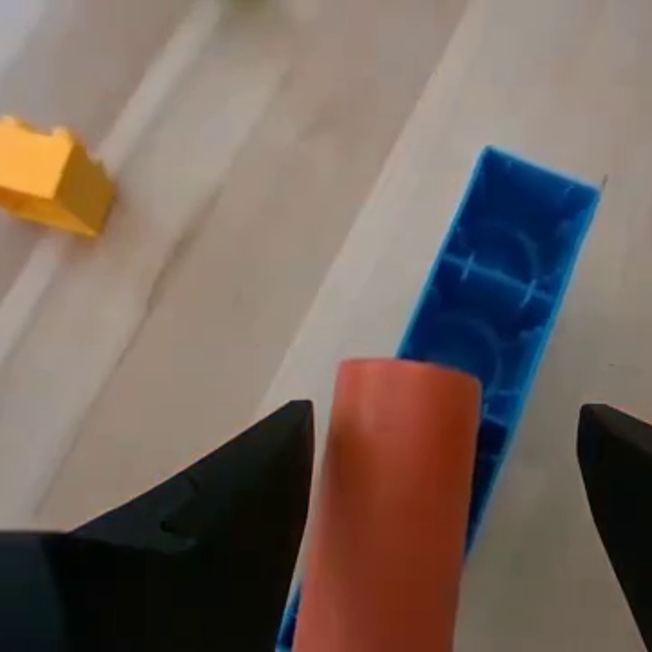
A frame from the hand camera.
Operator: A lid slides in horizontally and hides the yellow block located at x=28, y=169 only after hiding the red cylinder located at x=386, y=546. From which side of the image does it enter: right or left?
Robot: Right.
Operator: Suppose the blue block located at x=482, y=319 and the yellow block located at x=28, y=169 trade spots. Would the blue block located at x=482, y=319 then be the one farther left in the image?
Robot: Yes.
Operator: If a cord tied at the lens exactly reached the yellow block located at x=28, y=169, would it be too short for the red cylinder located at x=386, y=546?
Robot: No.
Operator: If this photo were flipped left to right, which half would the blue block located at x=482, y=319 appear in, right or left?
Robot: Left.
Operator: Is `depth(the yellow block located at x=28, y=169) - depth(the red cylinder located at x=386, y=546)` positive or negative?
Robot: Positive.
Operator: To crop the red cylinder located at x=386, y=546 out of the photo while keeping the yellow block located at x=28, y=169, which edge should you trim from: top or bottom?
Robot: Bottom.
